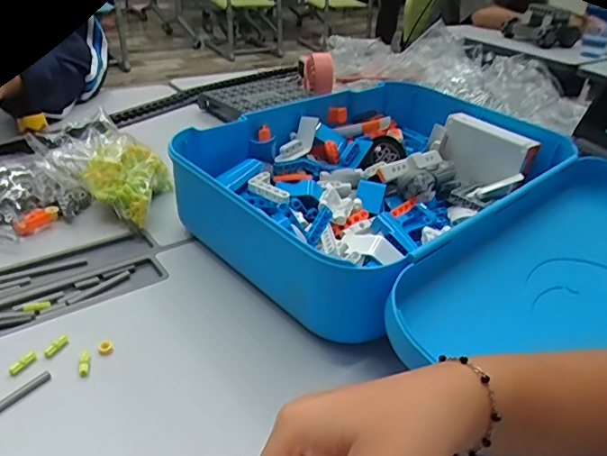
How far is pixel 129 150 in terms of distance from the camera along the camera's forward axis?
544 millimetres

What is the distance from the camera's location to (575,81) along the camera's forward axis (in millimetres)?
1264

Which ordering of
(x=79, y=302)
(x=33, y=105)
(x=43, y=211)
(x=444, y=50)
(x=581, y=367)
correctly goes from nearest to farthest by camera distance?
(x=581, y=367), (x=79, y=302), (x=43, y=211), (x=33, y=105), (x=444, y=50)

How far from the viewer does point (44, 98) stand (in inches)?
27.37

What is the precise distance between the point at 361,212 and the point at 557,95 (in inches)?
21.70

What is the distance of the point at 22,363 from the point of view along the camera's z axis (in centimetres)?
36.3

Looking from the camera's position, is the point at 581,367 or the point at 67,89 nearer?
the point at 581,367

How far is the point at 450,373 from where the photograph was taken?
0.24m

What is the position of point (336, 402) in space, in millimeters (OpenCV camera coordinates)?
(15, 78, 225)

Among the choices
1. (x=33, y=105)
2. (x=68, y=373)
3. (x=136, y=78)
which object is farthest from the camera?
(x=136, y=78)

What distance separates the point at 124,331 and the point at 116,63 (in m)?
2.35

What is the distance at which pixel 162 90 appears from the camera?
858 mm

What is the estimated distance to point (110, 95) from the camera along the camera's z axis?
811mm

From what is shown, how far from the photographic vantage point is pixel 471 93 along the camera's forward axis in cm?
84.0

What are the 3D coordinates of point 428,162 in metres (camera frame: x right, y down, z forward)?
(0.152, -0.080, 0.616)

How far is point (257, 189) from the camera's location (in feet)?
1.66

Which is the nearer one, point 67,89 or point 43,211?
point 43,211

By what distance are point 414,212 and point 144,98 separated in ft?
1.72

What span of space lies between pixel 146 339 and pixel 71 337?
0.185ft

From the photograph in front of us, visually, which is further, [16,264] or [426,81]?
[426,81]

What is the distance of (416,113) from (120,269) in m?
0.43

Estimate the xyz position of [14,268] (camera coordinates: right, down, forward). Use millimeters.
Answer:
(-260, 36, 455)

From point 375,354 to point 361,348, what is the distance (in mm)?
12
